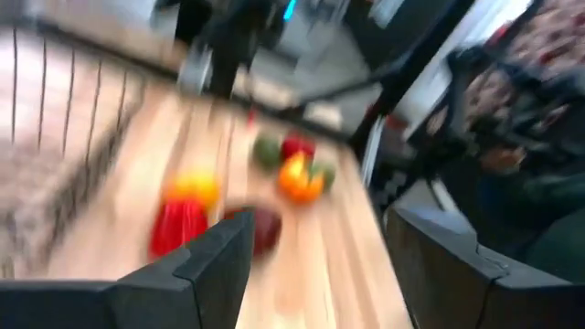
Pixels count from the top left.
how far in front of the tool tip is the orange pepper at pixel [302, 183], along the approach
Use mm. 366 mm
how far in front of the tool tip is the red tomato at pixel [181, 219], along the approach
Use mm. 187 mm
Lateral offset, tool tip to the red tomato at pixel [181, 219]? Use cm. 13.5 cm to the left
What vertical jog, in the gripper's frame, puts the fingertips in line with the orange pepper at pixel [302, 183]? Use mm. 142 mm down
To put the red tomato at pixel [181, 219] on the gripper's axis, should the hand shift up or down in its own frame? down
